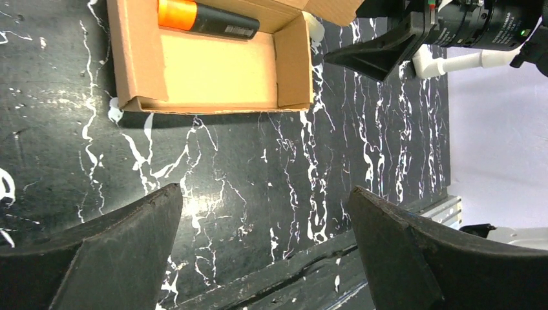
From the end effector fingertips to the paper box at [187, 72] it is 16.9 centimetres.
The side offset from the fingertips to the orange-capped black marker at [187, 15] works out to 6.8 centimetres to the left.
Measured along the approach axis, the fingertips are short of the orange-capped black marker at [187, 15] by 16.5 centimetres.
